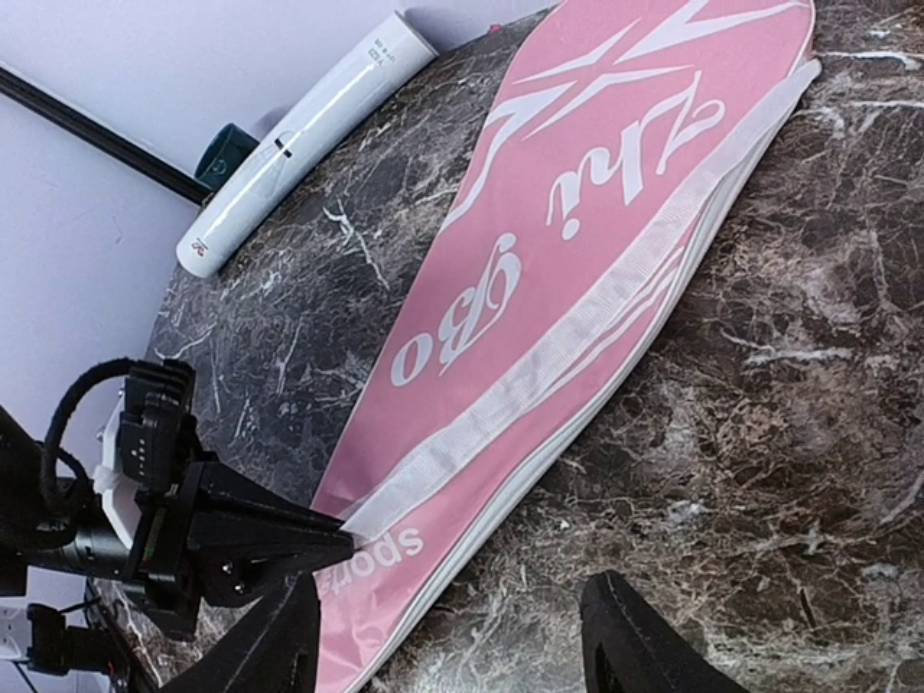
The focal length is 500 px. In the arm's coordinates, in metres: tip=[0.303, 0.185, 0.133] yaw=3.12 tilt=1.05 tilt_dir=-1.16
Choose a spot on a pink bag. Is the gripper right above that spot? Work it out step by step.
Pink bag: at (630, 126)
Where the gripper would land: (629, 577)
Offset right in the picture ~ 0.048 m
Offset up in the picture ~ 0.222 m
Picture right, in the arm's axes = (cos(yaw), sin(yaw)) = (cos(3.12), sin(3.12)) = (-1.000, 0.022)
Picture up, in the arm's axes = (-sin(yaw), cos(yaw)) = (-0.022, -1.000)
Move = offset right * picture right + offset up * picture up = 0.048 * (-1.000, 0.022) + 0.222 * (-0.022, -1.000) = (-0.053, -0.221) m
New position = tip + move = (0.303, 0.185) + (-0.053, -0.221) = (0.250, -0.036) m
Distance to move = sqrt((-0.053)**2 + (-0.221)**2) = 0.227 m
Lined up (within 0.02 m)? 0.227 >= 0.02, so no
